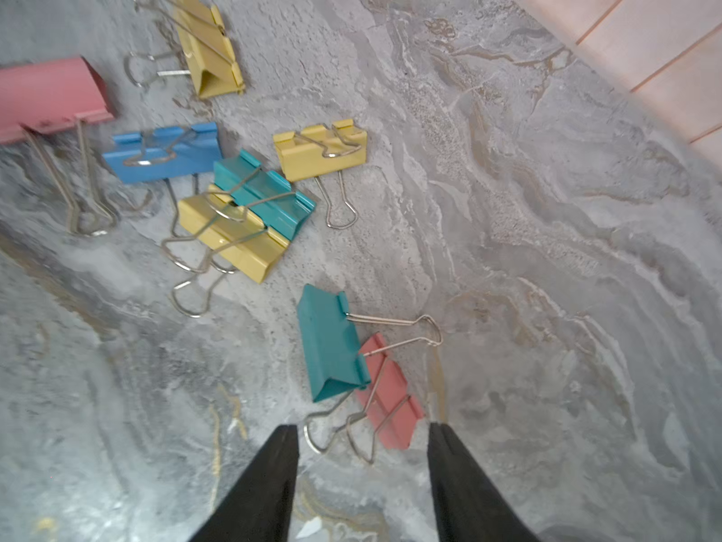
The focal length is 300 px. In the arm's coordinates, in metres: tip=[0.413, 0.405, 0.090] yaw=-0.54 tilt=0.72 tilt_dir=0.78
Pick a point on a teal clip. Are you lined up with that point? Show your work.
Teal clip: at (329, 343)
Going straight down, the gripper lands at: (336, 398)
Gap right in the image ≈ -0.009 m
Gap up in the image ≈ 0.027 m
Image right, in the arm's axes = (cos(yaw), sin(yaw)) = (cos(-0.54), sin(-0.54)) = (0.858, -0.514)
Image up, in the arm's axes = (-sin(yaw), cos(yaw)) = (0.514, 0.858)
Move = gap right × image right + gap up × image up = -0.009 × (0.858, -0.514) + 0.027 × (0.514, 0.858) = (0.006, 0.028) m
Target = tip + move = (0.413, 0.405) + (0.006, 0.028) = (0.419, 0.433) m
Distance to move = √(0.006² + 0.028²) = 0.029 m
Lined up (within 0.02 m)? 0.029 ≥ 0.02, so no
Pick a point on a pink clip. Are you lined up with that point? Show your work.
Pink clip: at (389, 394)
Going straight down, the gripper lands at: (336, 398)
Gap right in the image ≈ 0.028 m
Gap up in the image ≈ 0.003 m
Image right, in the arm's axes = (cos(yaw), sin(yaw)) = (cos(-0.54), sin(-0.54)) = (0.858, -0.514)
Image up, in the arm's axes = (-sin(yaw), cos(yaw)) = (0.514, 0.858)
Move = gap right × image right + gap up × image up = 0.028 × (0.858, -0.514) + 0.003 × (0.514, 0.858) = (0.026, -0.012) m
Target = tip + move = (0.413, 0.405) + (0.026, -0.012) = (0.439, 0.393) m
Distance to move = √(0.026² + (-0.012)²) = 0.029 m
Lined up (within 0.02 m)? 0.029 ≥ 0.02, so no
